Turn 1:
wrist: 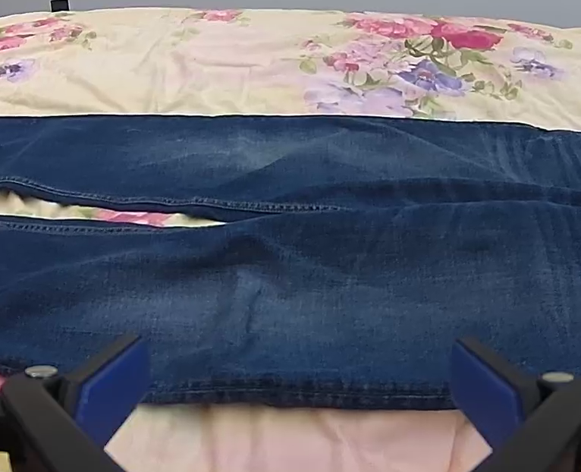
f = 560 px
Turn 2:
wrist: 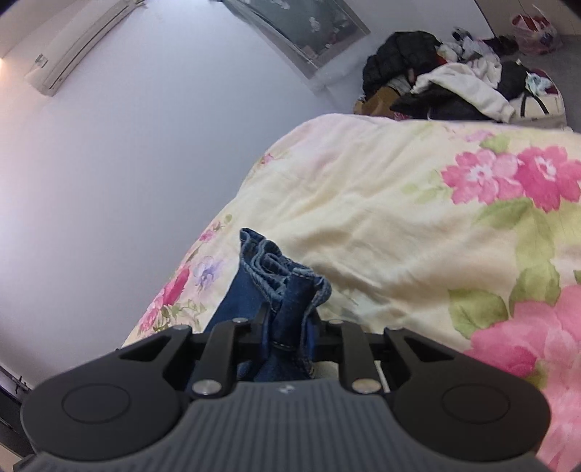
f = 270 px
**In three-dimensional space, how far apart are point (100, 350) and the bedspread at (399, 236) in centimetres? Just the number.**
251.2

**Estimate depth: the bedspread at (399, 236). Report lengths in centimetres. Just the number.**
23.8

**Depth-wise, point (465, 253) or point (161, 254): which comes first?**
point (465, 253)

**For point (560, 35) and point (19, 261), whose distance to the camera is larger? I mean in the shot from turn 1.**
point (560, 35)

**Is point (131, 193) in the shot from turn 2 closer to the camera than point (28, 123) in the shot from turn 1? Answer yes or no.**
No

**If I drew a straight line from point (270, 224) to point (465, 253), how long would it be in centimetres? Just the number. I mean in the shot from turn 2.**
31.7

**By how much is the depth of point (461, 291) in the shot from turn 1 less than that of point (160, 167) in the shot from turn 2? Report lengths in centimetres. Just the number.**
113.1

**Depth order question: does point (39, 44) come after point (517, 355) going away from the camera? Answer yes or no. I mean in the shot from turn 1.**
Yes

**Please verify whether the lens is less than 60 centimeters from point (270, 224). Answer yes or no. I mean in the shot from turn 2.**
Yes

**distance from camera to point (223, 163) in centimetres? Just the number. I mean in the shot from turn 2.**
170.7

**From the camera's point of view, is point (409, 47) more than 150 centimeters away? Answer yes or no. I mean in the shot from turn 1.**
No

